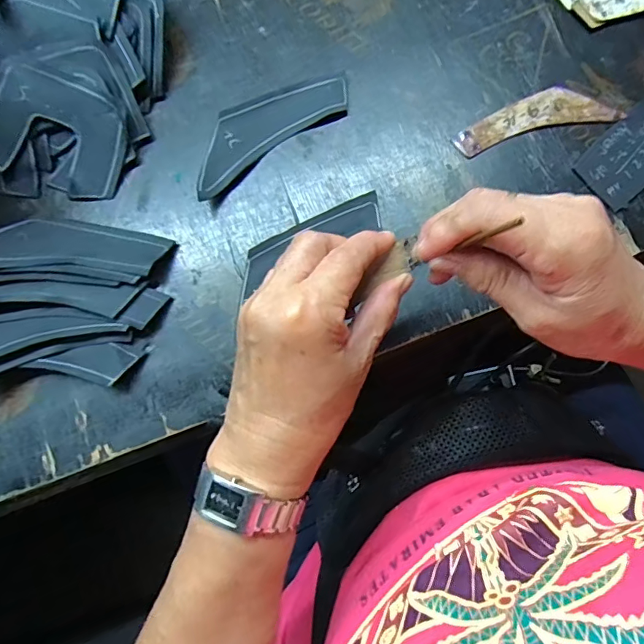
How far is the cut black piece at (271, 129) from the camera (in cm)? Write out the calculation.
Endpoints: (197, 179), (346, 80)
Physical size ≈ 13.2 cm
Apparent size = √((346 − 197)² + (179 − 80)²) = 179 px
Focal length ≈ 480 px
Depth = focal length × physical size ÷ apparent size = 480 × 13.2 ÷ 179 = 35.4 cm
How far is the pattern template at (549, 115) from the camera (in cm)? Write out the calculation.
Endpoints: (456, 149), (620, 109)
Physical size ≈ 12.7 cm
Apparent size = √((620 − 456)² + (149 − 109)²) = 169 px
Depth = focal length × physical size ÷ apparent size = 480 × 12.7 ÷ 169 = 36.1 cm
